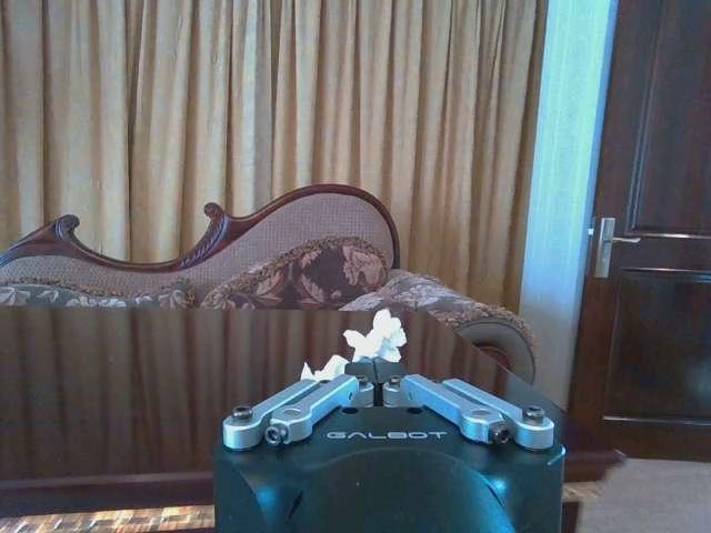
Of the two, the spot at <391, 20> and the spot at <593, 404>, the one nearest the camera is the spot at <593, 404>.
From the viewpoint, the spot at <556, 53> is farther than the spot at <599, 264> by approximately 1 foot.
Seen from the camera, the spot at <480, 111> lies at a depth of 8 feet.
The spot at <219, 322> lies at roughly 2 feet from the camera.
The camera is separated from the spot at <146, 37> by 7 feet.
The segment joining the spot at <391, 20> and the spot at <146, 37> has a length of 4 feet.
